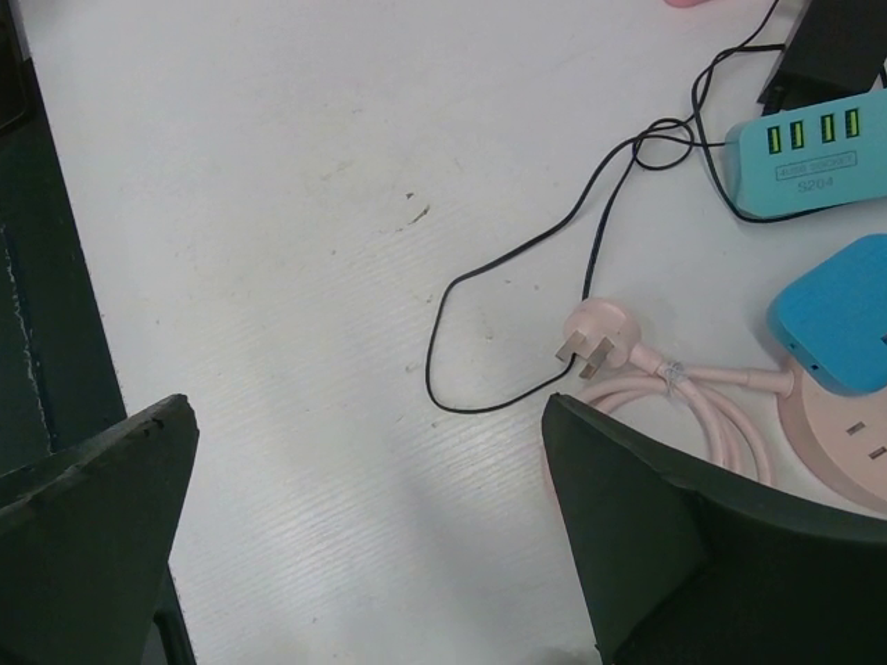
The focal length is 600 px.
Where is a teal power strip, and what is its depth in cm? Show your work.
Pixel: (866, 146)
Edge pixels: (839, 100), (857, 200)
Span in pixels = √((857 - 839)² + (200 - 100)²) = 102 px
Real span ≈ 4.7 cm
Depth = focal length × real span / span in pixels = 600 × 4.7 / 102 = 27.6 cm
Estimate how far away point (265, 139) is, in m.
0.424
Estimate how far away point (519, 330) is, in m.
0.342
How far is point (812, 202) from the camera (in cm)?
28.7
